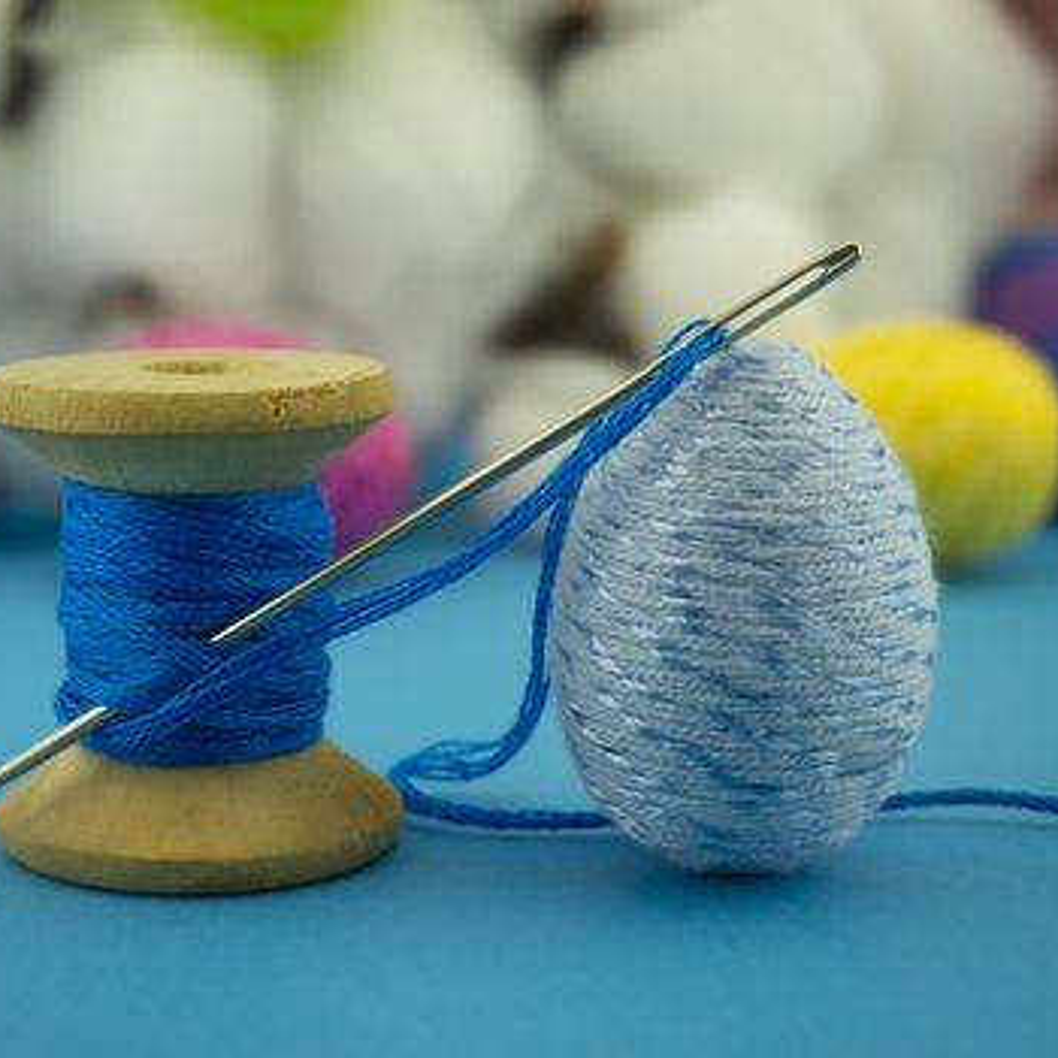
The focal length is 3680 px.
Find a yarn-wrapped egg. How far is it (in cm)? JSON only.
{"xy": [745, 621], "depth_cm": 19.4}
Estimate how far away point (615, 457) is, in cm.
20.2
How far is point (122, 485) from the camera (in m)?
0.201
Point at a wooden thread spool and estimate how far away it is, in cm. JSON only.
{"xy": [191, 460], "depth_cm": 19.8}
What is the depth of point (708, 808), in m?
0.197
